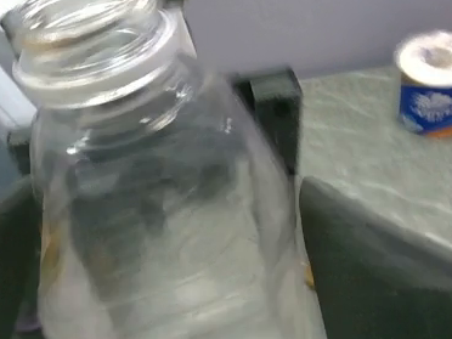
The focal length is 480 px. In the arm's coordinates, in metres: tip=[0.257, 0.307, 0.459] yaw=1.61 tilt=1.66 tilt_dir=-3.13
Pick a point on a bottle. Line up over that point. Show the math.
Bottle: at (170, 288)
Where the gripper would land: (169, 186)
Offset right in the picture: about -0.002 m
Offset up in the picture: about -0.028 m
Picture right, in the arm's axes = (cos(yaw), sin(yaw)) = (cos(1.61), sin(1.61)) = (-0.039, 0.999)
Picture up, in the arm's axes = (-sin(yaw), cos(yaw)) = (-0.999, -0.039)
Move = offset right * picture right + offset up * picture up = -0.002 * (-0.039, 0.999) + (-0.028) * (-0.999, -0.039) = (0.028, -0.001) m
Goal = tip + move = (0.257, 0.307) + (0.028, -0.001) = (0.285, 0.306) m
Distance to move = sqrt(0.028^2 + (-0.001)^2) = 0.028 m
Lined up before moving (within 0.02 m)? 0.028 >= 0.02, so no
